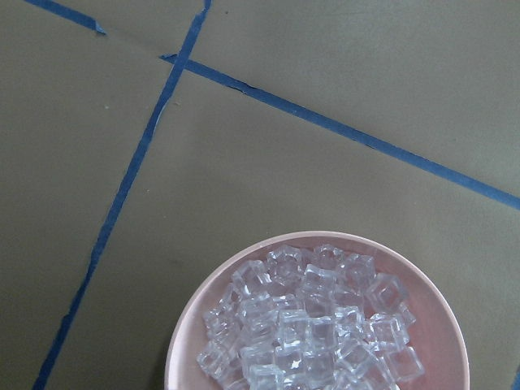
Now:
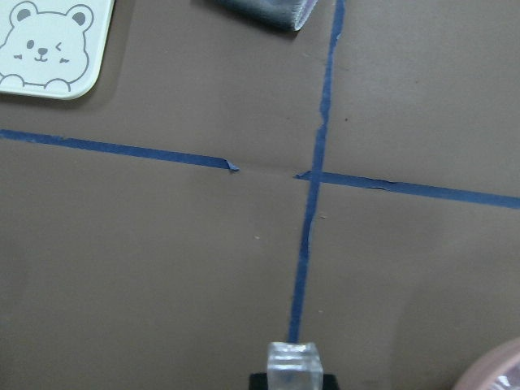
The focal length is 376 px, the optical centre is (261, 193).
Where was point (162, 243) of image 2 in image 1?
[8, 87]
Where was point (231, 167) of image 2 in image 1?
[98, 30]
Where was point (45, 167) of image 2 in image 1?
out of view
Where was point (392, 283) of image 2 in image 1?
[223, 180]
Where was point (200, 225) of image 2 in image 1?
[52, 79]
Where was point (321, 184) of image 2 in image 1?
[184, 70]
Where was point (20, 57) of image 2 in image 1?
out of view
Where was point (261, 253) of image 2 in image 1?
[106, 123]
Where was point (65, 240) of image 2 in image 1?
out of view
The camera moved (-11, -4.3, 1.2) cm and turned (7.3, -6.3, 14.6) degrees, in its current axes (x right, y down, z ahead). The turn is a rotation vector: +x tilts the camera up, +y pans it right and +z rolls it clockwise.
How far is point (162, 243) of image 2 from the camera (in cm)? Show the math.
Match in image 1: (8, 87)
Lens distortion: small
With the camera's turn undone = (8, 87) rotated by (-7.3, 6.3, -14.6) degrees = (56, 198)
Disparity in x = 56 − 162 = -106 px
Pixels from centre = 56 − 261 = -205 px
Depth = (focal length × move right − pixels from centre × move ahead) ÷ disparity = (376 × (-11) − (-205) × 1.2) ÷ (-106) = (-4136 − (-246)) ÷ (-106) = -3890 ÷ (-106) = 36.7 cm
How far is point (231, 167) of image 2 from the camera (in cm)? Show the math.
Match in image 1: (98, 30)
Lens distortion: small
With the camera's turn undone = (98, 30) rotated by (-7.3, 6.3, -14.6) degrees = (123, 126)
Disparity in x = 123 − 231 = -108 px
Pixels from centre = 123 − 261 = -138 px
Depth = (focal length × move right − pixels from centre × move ahead) ÷ disparity = (376 × (-11) − (-138) × 1.2) ÷ (-108) = (-4136 − (-165.6)) ÷ (-108) = -3970.4 ÷ (-108) = 36.8 cm
